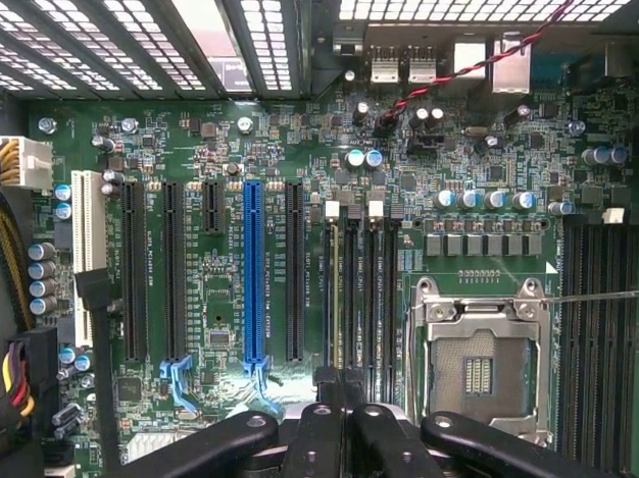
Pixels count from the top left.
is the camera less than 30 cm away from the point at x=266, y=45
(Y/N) Y
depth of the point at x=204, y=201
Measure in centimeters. about 20.0 cm
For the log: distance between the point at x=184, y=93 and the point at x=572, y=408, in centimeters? about 25.8 cm
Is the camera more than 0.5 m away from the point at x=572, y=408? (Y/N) N
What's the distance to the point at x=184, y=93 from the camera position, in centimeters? about 19.7 cm
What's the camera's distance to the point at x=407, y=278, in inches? about 8.2 in
